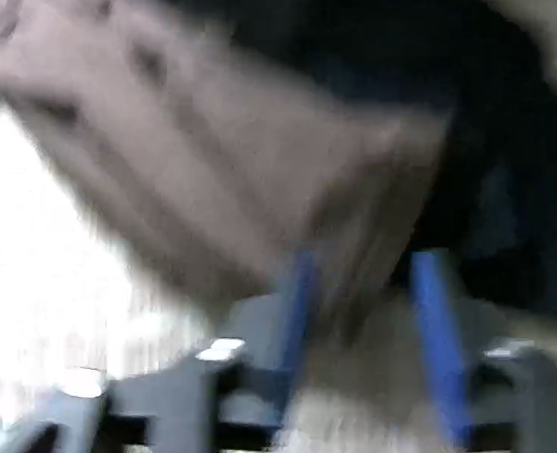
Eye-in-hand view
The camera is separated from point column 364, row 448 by 20.3 cm.
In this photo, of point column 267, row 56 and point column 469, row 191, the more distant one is point column 267, row 56.
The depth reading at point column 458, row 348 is 7.7 cm.
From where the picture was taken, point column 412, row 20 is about 21.7 cm away.
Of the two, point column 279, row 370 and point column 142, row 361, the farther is point column 142, row 361.
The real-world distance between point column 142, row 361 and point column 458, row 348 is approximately 20.9 cm.
